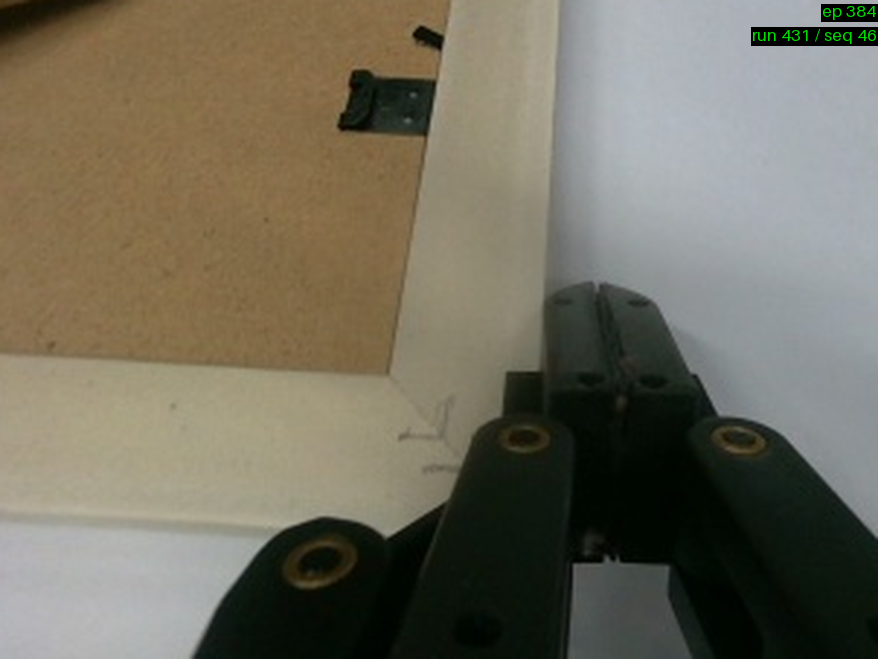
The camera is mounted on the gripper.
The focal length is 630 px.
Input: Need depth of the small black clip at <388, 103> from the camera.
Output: 5.6 inches
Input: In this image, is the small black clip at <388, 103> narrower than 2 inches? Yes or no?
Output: yes
